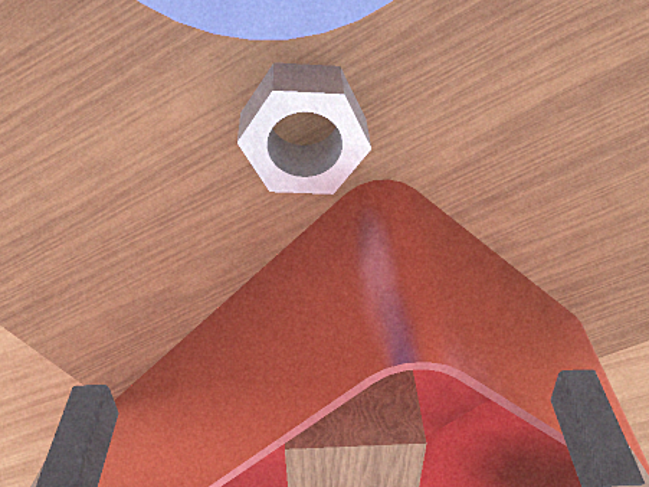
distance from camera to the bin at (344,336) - 20 centimetres
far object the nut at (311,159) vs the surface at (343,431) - The surface at (343,431)
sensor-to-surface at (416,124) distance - 23 centimetres
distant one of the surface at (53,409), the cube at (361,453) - The surface at (53,409)
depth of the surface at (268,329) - 24 centimetres
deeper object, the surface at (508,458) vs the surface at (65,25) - The surface at (508,458)
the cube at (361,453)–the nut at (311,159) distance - 12 centimetres
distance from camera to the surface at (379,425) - 26 centimetres
